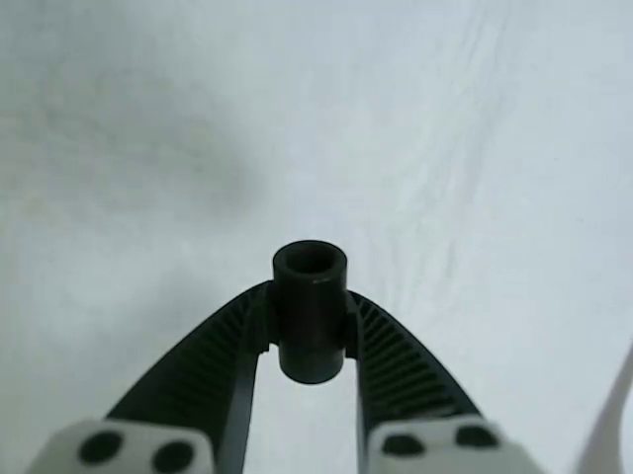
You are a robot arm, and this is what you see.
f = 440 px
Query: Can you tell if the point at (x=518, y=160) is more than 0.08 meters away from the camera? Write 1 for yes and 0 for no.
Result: 1
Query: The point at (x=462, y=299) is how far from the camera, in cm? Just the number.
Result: 18.9
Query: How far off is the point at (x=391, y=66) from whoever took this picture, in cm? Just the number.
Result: 17.2
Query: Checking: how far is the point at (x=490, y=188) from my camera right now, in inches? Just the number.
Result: 7.2
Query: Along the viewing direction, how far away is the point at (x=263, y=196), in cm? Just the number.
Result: 17.5
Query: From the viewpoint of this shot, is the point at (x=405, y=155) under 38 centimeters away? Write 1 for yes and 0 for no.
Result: 1
